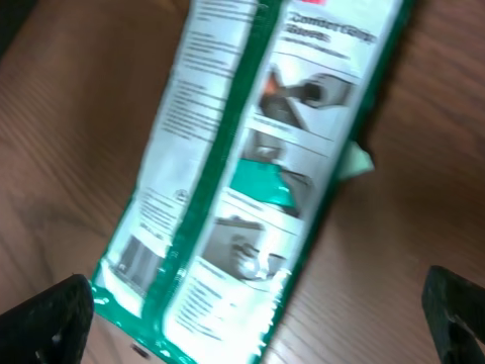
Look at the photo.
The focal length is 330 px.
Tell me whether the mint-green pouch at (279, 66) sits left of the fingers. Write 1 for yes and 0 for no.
0

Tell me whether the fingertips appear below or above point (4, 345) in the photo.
above

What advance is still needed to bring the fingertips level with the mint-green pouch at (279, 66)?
13 cm

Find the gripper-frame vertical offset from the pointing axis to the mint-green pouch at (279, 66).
up by 5 cm

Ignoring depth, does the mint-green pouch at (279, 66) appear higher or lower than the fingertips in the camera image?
higher

